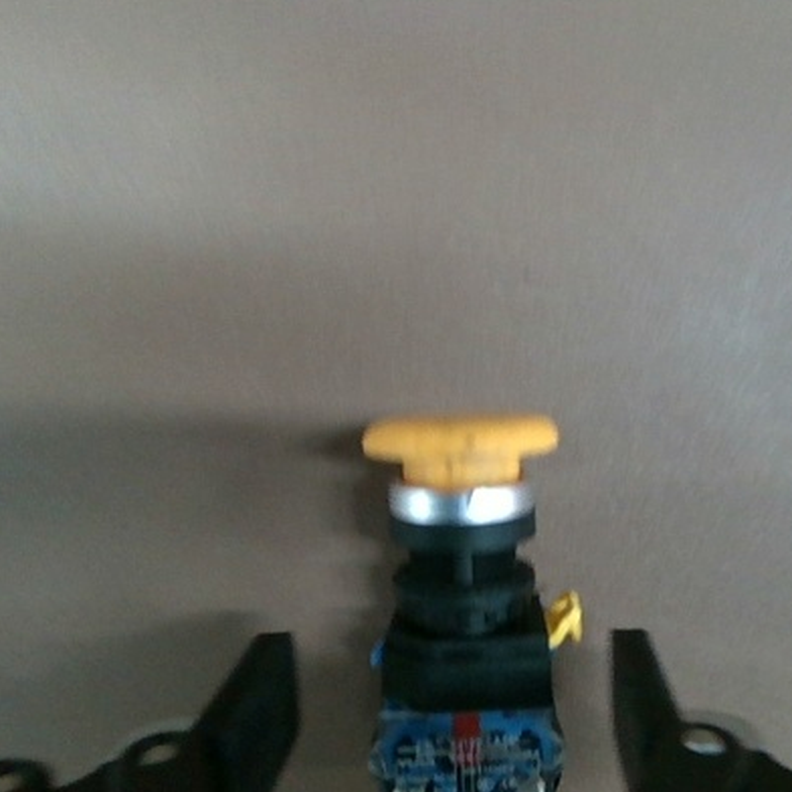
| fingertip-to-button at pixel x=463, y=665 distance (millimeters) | 16 |
